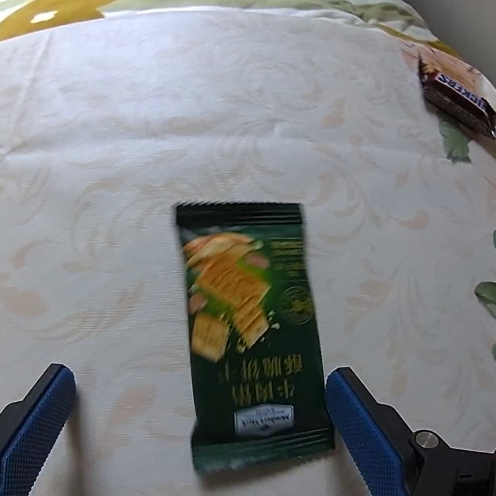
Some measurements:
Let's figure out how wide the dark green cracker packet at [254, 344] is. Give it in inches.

2.0 inches

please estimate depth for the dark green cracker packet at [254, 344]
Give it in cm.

12.3 centimeters

